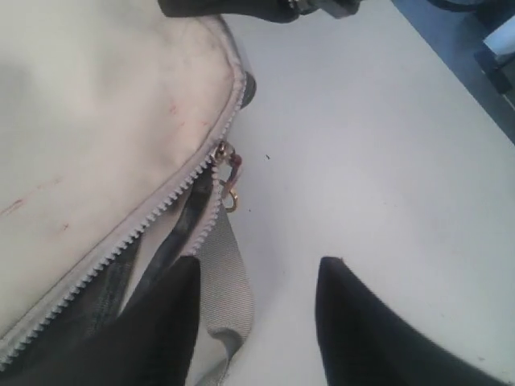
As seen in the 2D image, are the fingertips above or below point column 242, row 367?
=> above
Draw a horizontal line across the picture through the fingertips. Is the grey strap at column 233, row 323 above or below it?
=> below
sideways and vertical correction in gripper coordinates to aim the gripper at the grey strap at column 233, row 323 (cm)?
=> left: 1.6 centimetres; down: 10.4 centimetres
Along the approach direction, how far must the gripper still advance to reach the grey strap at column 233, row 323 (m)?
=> around 0.101 metres
